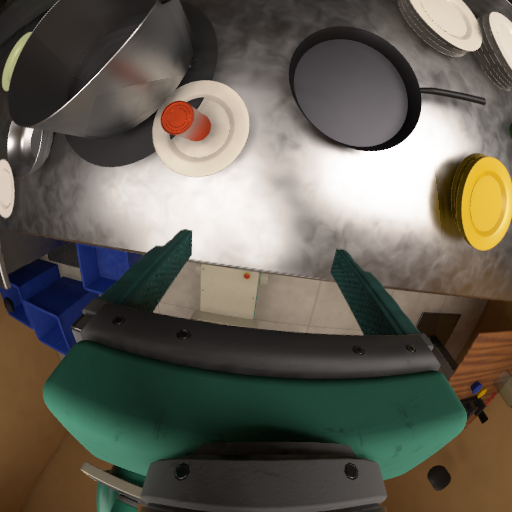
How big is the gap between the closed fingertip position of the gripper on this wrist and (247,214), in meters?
0.37

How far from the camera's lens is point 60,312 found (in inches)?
52.57

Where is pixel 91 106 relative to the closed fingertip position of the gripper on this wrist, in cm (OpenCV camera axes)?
(-29.2, -25.5, 7.3)

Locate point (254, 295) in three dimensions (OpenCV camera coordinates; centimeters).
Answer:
(-0.9, 23.8, 141.3)

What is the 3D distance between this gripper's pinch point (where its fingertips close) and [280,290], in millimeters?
1456

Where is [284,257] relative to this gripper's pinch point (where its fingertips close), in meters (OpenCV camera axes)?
(0.065, 0.008, 0.382)

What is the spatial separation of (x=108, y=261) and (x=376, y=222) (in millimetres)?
1893

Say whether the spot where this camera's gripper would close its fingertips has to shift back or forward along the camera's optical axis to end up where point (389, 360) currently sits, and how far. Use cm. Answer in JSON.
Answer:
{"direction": "back", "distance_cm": 14.2}

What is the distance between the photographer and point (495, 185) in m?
0.39

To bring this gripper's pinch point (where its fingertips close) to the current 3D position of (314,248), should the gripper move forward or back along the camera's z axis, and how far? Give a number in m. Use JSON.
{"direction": "forward", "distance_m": 0.367}

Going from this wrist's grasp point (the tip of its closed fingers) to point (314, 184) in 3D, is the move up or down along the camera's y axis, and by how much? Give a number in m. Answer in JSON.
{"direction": "up", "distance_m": 0.162}

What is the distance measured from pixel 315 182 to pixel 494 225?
0.56m

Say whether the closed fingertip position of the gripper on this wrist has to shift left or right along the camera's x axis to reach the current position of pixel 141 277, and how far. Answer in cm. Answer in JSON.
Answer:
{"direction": "left", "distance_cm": 6.8}

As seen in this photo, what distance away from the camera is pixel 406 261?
1.850 ft

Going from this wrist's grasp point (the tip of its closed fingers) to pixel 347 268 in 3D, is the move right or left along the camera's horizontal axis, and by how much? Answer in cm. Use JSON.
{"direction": "right", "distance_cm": 6.4}

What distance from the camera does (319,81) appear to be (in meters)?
0.43

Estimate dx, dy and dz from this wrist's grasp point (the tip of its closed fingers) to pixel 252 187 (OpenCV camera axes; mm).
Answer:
(-15, -156, 328)

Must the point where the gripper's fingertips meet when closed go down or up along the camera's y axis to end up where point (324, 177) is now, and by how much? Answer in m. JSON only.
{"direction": "up", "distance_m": 0.179}

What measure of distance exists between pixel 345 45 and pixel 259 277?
3.944ft

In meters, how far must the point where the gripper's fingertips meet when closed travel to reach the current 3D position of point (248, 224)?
0.37
